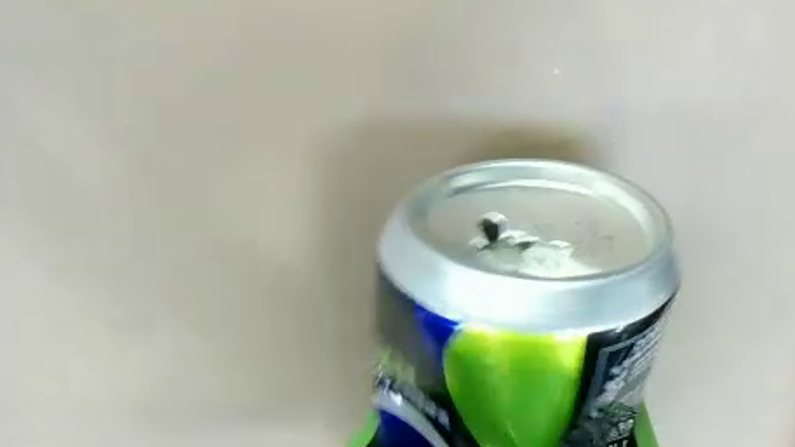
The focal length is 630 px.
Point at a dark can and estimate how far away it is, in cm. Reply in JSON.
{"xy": [529, 280], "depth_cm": 9.4}
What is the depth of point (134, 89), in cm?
10.8
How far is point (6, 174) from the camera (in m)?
0.11
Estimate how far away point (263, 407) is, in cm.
15.4
